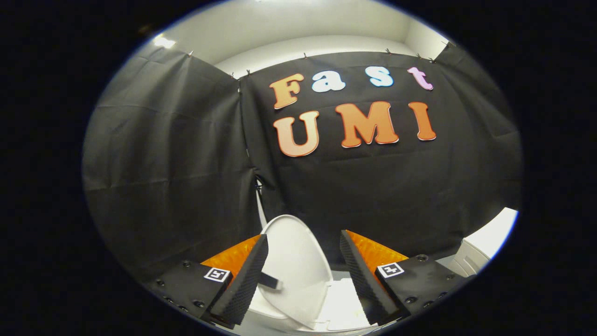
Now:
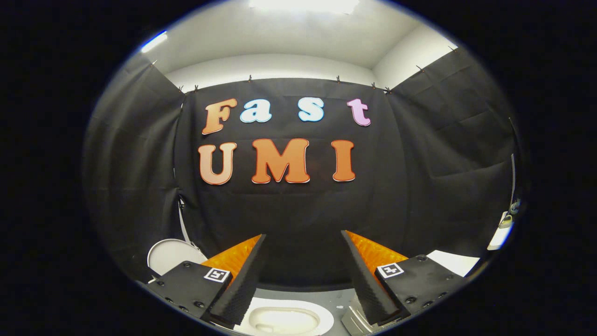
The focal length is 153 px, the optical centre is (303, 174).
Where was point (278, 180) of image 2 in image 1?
[368, 142]
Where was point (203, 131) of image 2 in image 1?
[275, 106]
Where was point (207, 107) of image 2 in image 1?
[271, 85]
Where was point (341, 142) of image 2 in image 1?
[416, 103]
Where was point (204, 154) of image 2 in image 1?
[282, 128]
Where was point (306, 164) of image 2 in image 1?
[392, 124]
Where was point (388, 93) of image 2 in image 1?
[433, 62]
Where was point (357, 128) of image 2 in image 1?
[425, 91]
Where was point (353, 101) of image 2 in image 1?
[412, 69]
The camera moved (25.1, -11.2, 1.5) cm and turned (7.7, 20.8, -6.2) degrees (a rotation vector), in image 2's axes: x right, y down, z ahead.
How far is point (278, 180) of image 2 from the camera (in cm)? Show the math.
Same point in image 1: (368, 142)
Lens distortion: too large to triangulate
Depth by eye ≈ 96.3 cm
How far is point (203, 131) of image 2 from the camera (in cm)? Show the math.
Same point in image 1: (275, 106)
Lens distortion: too large to triangulate
Depth by eye ≈ 95.8 cm
